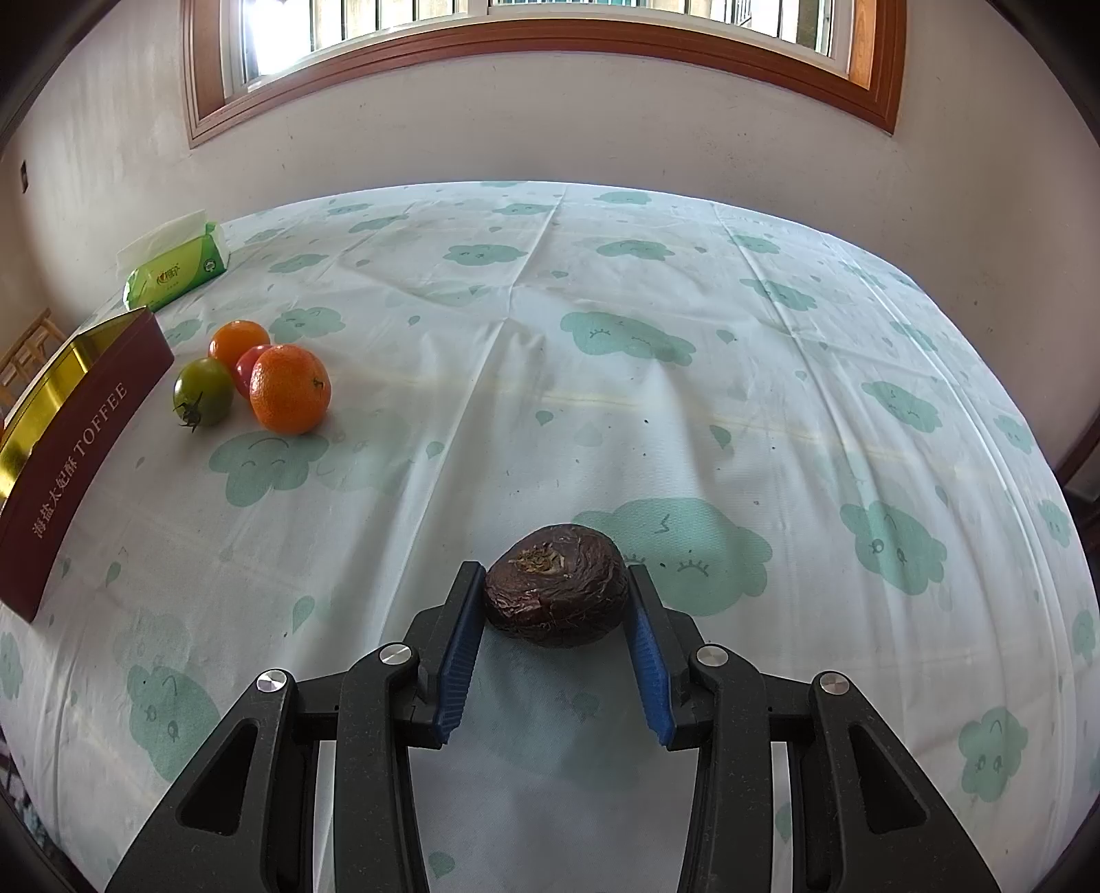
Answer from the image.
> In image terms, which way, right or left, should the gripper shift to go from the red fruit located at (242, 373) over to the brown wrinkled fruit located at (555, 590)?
right
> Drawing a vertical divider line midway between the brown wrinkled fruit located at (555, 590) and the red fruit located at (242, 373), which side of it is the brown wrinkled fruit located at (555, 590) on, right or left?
right
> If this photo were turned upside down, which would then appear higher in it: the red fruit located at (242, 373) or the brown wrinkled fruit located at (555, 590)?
the brown wrinkled fruit
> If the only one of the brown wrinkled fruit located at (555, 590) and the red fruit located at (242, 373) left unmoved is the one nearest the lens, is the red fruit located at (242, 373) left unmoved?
no
